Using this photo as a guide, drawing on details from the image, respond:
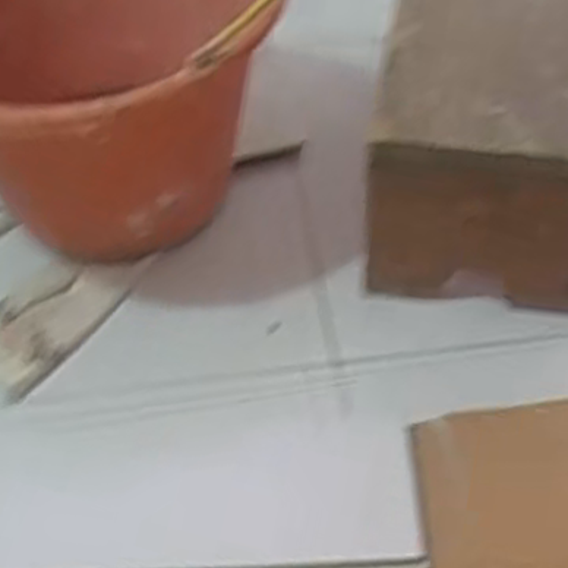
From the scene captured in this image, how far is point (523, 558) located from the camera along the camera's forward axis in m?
0.604

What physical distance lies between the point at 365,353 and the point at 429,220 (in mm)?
105

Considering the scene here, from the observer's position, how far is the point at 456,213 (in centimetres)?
70.1

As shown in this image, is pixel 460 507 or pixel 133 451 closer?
pixel 460 507

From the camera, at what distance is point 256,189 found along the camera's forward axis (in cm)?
88.4

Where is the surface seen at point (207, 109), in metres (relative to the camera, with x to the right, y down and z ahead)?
(-0.050, -0.113, 0.668)

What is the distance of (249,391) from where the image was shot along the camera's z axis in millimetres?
720

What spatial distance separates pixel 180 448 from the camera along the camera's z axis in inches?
28.18

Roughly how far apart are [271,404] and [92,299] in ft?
0.520

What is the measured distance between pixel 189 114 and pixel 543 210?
243 mm

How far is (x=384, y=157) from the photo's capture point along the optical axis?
66.9 cm

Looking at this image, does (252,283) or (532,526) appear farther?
(252,283)

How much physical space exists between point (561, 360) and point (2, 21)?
50.2 centimetres

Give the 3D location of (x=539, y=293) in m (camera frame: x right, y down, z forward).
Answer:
(0.187, 0.007, 0.743)

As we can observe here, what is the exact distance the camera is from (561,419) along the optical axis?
2.222 feet

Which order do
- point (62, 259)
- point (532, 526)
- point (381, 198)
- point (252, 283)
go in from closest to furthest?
point (532, 526)
point (381, 198)
point (62, 259)
point (252, 283)

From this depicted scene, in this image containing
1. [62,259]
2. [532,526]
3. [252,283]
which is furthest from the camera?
[252,283]

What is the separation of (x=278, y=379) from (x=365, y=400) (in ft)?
0.207

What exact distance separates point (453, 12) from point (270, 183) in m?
0.215

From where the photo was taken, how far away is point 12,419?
0.704 metres

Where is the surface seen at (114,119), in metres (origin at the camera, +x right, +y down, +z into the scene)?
(-0.104, -0.101, 0.633)

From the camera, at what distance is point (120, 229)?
746 mm

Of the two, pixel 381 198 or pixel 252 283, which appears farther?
pixel 252 283
